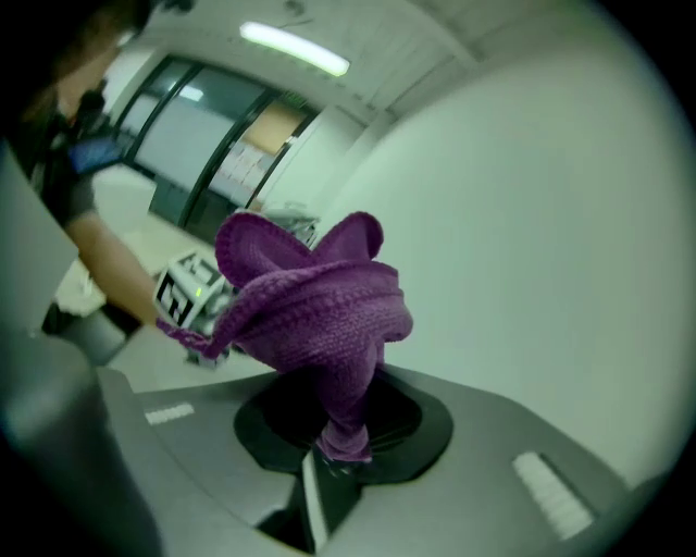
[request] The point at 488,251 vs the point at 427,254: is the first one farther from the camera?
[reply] No.
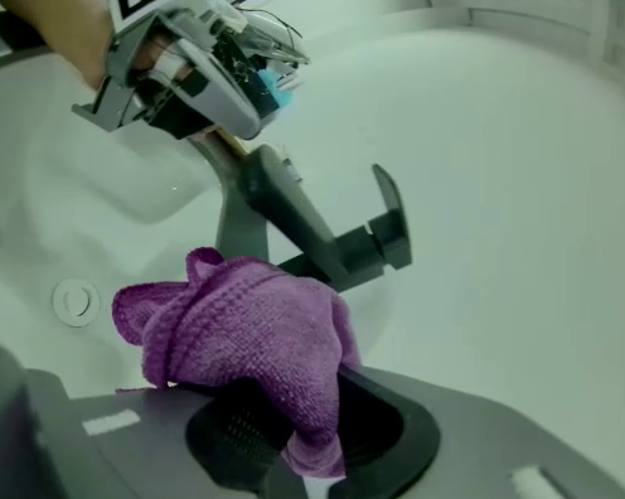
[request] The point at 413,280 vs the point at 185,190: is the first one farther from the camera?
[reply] No.
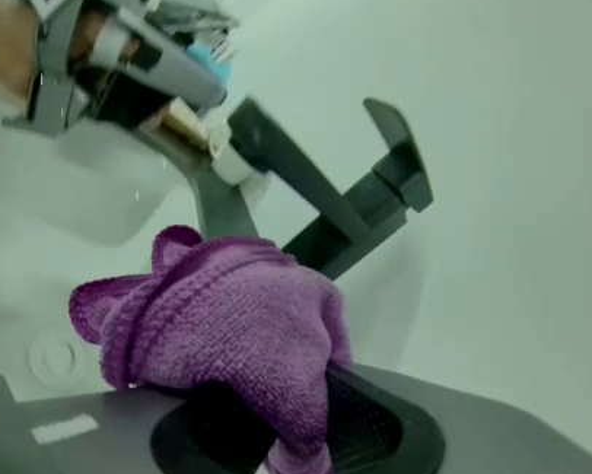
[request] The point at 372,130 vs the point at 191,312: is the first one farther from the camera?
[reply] Yes.
